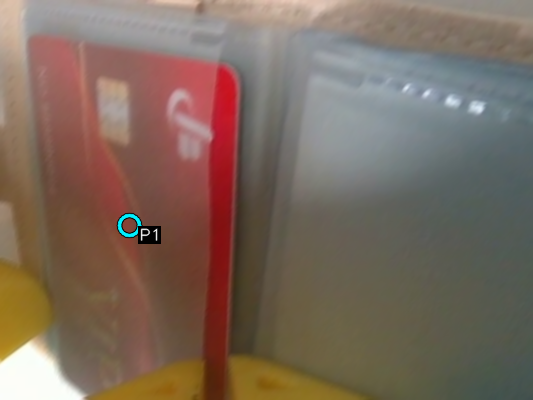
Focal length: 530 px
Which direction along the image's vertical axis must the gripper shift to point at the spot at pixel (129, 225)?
Up.
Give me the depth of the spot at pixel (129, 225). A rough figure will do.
10cm.
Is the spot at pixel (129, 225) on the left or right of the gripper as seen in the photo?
Left.
